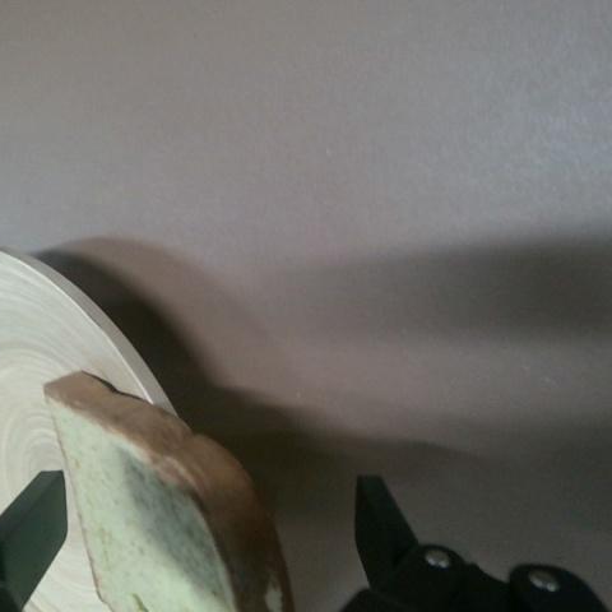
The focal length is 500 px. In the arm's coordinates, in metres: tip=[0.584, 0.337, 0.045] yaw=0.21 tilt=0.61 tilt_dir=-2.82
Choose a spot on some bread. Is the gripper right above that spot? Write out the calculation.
Bread: at (170, 511)
Spot straight below the gripper: (215, 487)
Offset right in the picture ≈ -0.006 m
Offset up in the picture ≈ -0.003 m
Picture right, in the arm's axes = (cos(yaw), sin(yaw)) = (cos(0.21), sin(0.21)) = (0.978, 0.208)
Picture up, in the arm's axes = (-sin(yaw), cos(yaw)) = (-0.208, 0.978)
Move = offset right × picture right + offset up × picture up = -0.006 × (0.978, 0.208) + (-0.003) × (-0.208, 0.978) = (-0.005, -0.004) m
Goal = tip + move = (0.584, 0.337) + (-0.005, -0.004) = (0.579, 0.333) m
Distance to move = √((-0.005)² + (-0.004)²) = 0.006 m
Lined up (within 0.02 m)? 0.006 < 0.02, so yes
